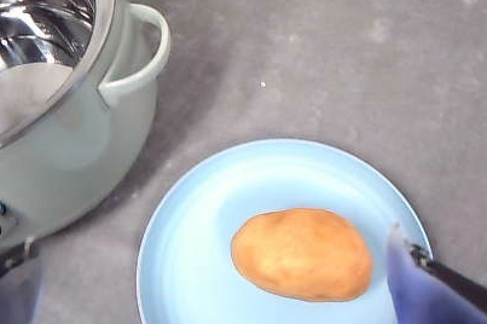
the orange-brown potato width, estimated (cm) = 5.7
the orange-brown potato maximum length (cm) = 8.7
